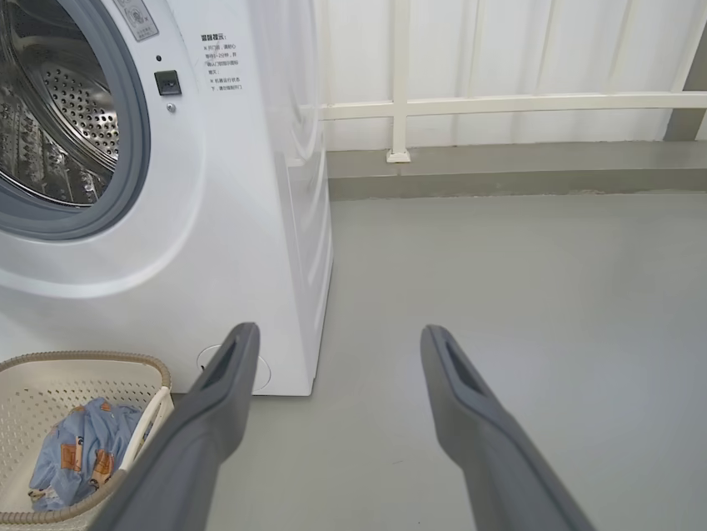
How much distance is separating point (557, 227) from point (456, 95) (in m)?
0.47

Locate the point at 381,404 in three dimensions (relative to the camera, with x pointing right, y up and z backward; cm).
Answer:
(4.0, -19.8, -59.8)

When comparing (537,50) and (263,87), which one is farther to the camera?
(537,50)

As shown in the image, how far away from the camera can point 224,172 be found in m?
0.40

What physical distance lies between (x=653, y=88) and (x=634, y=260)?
0.57 m

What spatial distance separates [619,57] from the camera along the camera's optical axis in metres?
1.04

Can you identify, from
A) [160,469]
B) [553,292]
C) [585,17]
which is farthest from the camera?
[585,17]

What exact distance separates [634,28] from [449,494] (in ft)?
3.85

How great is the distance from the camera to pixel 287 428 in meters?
0.57

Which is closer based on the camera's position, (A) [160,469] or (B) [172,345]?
(A) [160,469]

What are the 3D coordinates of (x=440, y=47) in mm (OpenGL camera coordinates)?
(228, 576, -1106)

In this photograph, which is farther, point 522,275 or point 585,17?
point 585,17

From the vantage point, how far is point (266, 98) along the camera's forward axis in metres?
0.37

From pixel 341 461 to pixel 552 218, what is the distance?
2.608 feet

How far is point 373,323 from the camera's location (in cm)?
74.8

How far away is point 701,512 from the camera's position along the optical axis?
0.46 m

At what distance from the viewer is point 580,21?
1.05 meters

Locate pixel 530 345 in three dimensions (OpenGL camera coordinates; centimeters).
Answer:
(28.3, -12.8, -68.7)

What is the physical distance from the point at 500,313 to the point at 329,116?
0.67 metres

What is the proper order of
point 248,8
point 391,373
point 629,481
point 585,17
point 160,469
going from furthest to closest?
1. point 585,17
2. point 391,373
3. point 629,481
4. point 248,8
5. point 160,469

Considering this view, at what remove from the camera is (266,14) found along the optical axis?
1.177ft

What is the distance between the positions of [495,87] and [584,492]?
100.9cm

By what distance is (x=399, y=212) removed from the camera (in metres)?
1.10
